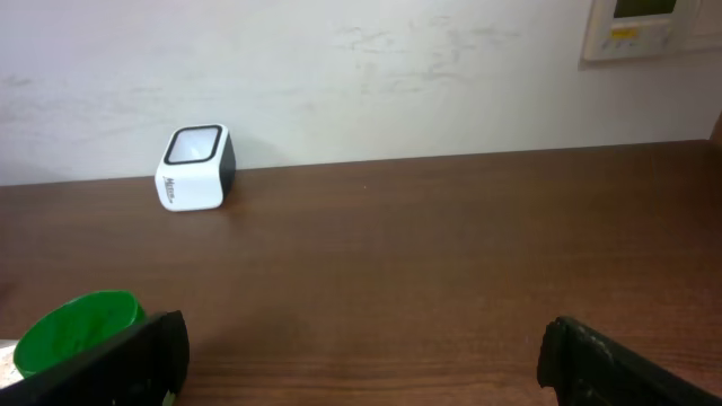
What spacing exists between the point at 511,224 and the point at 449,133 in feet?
0.748

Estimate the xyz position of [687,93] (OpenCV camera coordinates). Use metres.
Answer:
(0.525, -0.173, 0.577)

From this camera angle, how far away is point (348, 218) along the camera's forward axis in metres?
0.473

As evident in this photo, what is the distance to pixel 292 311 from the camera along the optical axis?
336 mm

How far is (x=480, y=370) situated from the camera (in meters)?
0.270

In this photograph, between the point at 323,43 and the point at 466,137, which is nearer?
the point at 323,43

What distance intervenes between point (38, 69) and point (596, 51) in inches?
33.61

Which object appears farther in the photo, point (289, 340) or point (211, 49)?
point (211, 49)

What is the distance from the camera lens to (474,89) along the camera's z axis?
0.575 meters

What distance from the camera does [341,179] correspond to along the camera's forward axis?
1.874 feet

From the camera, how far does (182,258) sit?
1.391 feet

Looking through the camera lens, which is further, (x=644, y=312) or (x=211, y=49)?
(x=211, y=49)

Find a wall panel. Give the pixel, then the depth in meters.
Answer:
(649, 26), 0.533 meters

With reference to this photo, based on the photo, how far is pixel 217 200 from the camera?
0.513 m

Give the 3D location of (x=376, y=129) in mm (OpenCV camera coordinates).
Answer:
(30, -120, 605)

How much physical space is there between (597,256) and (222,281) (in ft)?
1.269

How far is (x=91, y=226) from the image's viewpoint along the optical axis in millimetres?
507

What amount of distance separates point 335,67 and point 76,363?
54.6cm
